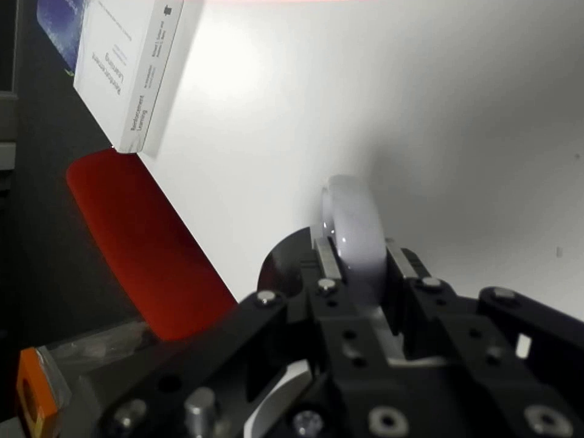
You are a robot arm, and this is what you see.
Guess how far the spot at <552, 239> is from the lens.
The spot at <552, 239> sits about 11.0 in away.
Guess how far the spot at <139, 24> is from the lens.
The spot at <139, 24> sits about 20.6 in away.
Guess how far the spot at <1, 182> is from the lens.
The spot at <1, 182> sits about 159.4 in away.
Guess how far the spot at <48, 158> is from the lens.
The spot at <48, 158> sits about 125.6 in away.
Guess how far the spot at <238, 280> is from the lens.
The spot at <238, 280> sits about 20.5 in away.
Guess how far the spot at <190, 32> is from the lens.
The spot at <190, 32> sits about 20.2 in away.
